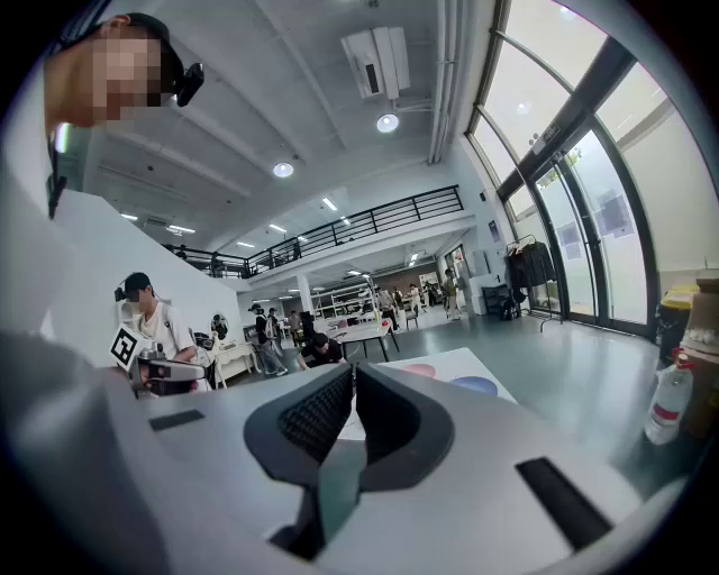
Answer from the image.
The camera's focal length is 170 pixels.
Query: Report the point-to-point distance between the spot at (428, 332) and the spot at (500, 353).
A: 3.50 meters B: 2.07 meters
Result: B
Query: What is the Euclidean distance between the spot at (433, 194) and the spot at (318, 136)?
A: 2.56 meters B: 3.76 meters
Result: B
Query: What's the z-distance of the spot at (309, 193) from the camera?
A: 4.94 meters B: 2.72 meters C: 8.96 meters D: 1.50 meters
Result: A
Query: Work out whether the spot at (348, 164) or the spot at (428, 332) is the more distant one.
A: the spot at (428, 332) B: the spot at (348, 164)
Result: B
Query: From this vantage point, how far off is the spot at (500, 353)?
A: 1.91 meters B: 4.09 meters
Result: A
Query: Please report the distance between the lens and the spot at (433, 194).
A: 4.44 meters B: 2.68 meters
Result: A
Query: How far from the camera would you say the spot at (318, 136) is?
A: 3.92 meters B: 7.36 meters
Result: A
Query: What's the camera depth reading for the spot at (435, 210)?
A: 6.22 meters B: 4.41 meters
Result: B
